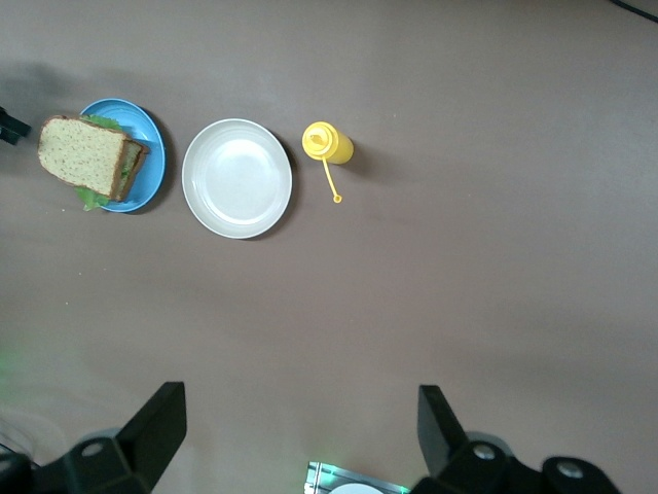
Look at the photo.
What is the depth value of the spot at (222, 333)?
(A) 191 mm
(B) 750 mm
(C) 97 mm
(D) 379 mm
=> B
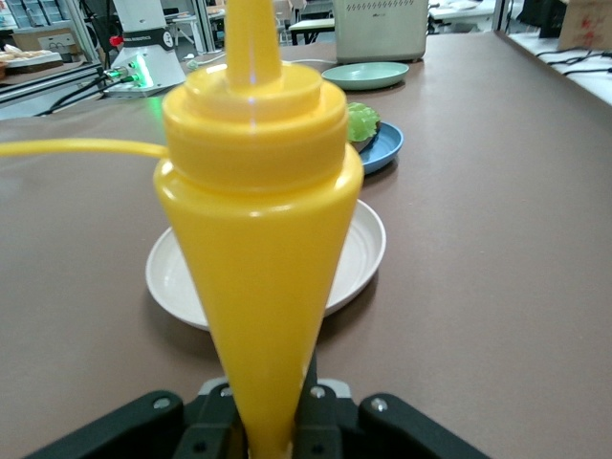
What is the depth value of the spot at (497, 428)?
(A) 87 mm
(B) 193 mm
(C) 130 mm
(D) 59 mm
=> B
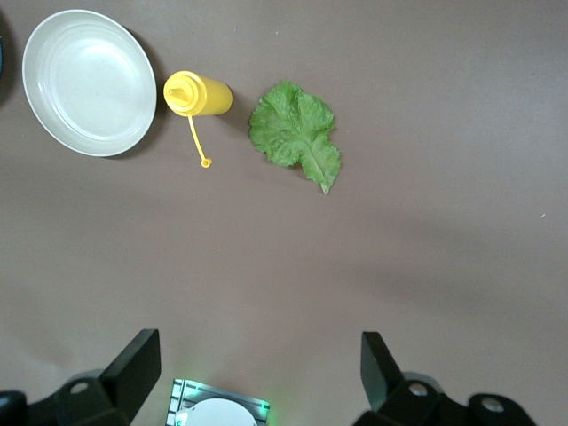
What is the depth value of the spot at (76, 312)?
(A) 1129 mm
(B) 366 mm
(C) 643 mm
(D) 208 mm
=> C
